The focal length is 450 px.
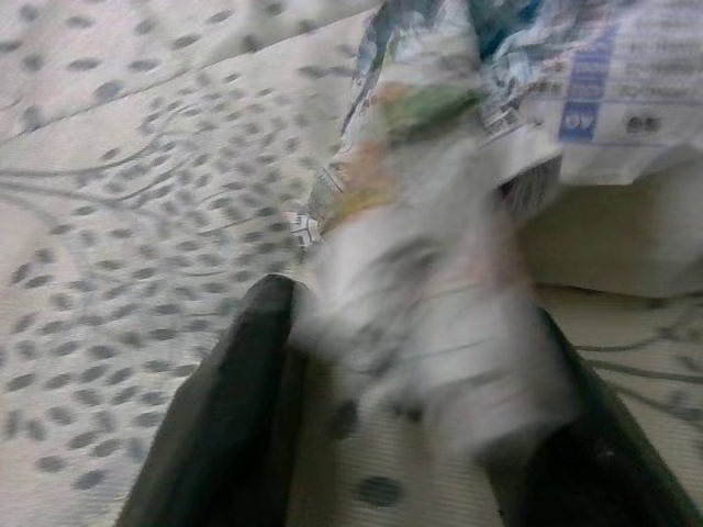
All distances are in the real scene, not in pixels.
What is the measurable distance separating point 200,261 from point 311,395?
0.04 metres

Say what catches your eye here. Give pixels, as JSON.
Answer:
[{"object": "crumpled wrapper", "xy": [439, 219]}]

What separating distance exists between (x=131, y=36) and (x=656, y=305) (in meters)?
0.17

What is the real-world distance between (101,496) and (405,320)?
6.4 centimetres

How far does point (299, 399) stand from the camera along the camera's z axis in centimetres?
8.6

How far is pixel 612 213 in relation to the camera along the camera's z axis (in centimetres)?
8.0

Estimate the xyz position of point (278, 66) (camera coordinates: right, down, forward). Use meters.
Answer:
(-0.022, -0.061, 0.139)

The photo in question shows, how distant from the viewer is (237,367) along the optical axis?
0.237 ft

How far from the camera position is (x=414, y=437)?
3.15 inches

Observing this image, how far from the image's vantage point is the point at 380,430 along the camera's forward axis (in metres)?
0.08

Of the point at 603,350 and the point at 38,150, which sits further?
the point at 38,150

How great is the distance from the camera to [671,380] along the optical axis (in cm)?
8.7

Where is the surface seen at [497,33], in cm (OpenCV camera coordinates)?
(2.7, -4.3, 8.3)

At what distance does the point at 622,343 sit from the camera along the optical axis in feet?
0.31

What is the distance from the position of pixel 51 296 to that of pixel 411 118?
3.45 inches

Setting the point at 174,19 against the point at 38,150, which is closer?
the point at 38,150

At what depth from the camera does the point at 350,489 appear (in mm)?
77

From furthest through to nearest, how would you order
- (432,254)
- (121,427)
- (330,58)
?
(330,58) > (121,427) > (432,254)
